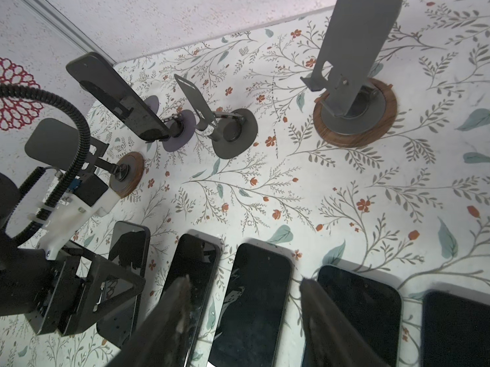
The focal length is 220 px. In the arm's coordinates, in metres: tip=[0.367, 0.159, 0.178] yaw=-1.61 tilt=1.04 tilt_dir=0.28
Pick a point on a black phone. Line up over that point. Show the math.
Black phone: at (368, 302)
Where the gripper would land: (318, 291)
Error right in the image: about 0.044 m
Error up in the image: about -0.007 m
Image right, in the arm's axes = (cos(yaw), sin(yaw)) = (cos(-1.61), sin(-1.61)) = (-0.039, -0.999)
Image up, in the arm's axes = (-sin(yaw), cos(yaw)) = (0.999, -0.039)
Move = error right * image right + error up * image up = 0.044 * (-0.039, -0.999) + (-0.007) * (0.999, -0.039) = (-0.009, -0.044) m
New position = tip + move = (0.367, 0.159) + (-0.009, -0.044) = (0.358, 0.115) m
Length of the move = sqrt((-0.009)^2 + (-0.044)^2) = 0.045 m
Lined up before the move (within 0.02 m)? 0.045 >= 0.02, so no
